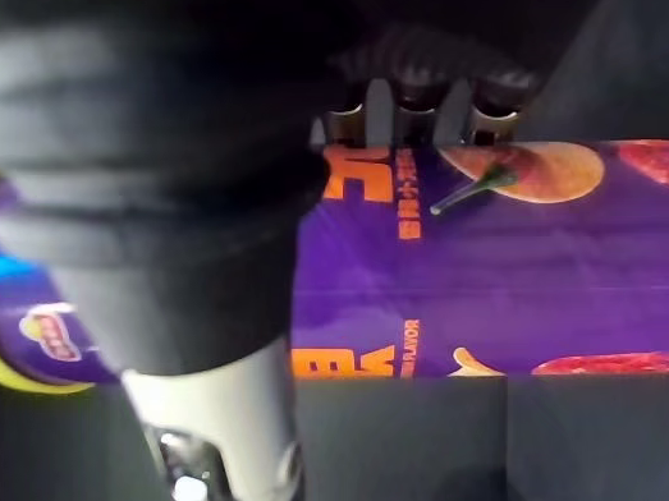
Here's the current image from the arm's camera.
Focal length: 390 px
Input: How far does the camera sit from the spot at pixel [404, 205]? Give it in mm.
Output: Its depth is about 92 millimeters.
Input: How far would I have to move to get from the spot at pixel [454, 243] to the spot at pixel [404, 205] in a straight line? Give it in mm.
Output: The distance is about 15 millimeters.
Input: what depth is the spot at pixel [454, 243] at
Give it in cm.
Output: The camera is 9 centimeters from the spot at pixel [454, 243].
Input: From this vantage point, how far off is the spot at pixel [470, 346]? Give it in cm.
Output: Somewhere near 9 centimeters.
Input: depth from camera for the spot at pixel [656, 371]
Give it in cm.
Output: Estimated at 9 centimeters.
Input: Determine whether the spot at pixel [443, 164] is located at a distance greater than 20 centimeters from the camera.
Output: No.
